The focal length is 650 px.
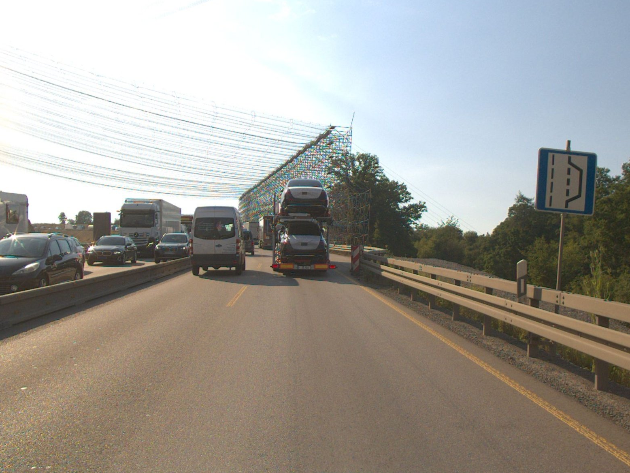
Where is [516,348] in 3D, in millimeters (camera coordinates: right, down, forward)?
(2946, 1566, 9564)

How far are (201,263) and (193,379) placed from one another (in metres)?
18.1

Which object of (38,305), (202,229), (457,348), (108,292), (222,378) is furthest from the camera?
(202,229)

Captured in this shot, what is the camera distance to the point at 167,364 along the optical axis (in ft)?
26.6

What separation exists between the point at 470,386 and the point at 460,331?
434 cm

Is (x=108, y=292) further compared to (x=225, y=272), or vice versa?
(x=225, y=272)

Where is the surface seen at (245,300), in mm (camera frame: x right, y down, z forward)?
(-1685, 1485, 15992)

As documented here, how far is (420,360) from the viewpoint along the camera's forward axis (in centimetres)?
830

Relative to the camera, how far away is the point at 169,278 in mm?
24462

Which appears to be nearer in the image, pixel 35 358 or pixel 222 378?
pixel 222 378

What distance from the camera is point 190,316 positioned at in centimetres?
1280

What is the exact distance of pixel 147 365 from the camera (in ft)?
26.0

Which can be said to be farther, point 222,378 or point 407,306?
point 407,306

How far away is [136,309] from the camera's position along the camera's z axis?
1397 centimetres

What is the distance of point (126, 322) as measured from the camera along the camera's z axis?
12037 millimetres

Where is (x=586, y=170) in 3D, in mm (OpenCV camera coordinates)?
(3496, -811, 8379)

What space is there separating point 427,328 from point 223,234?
48.2 ft

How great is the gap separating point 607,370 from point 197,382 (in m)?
4.37

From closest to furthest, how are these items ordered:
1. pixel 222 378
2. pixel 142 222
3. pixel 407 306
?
pixel 222 378
pixel 407 306
pixel 142 222

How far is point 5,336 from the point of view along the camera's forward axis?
10207 millimetres

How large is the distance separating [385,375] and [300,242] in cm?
1788

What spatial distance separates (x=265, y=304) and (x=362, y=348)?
620 centimetres

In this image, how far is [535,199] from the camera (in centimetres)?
886
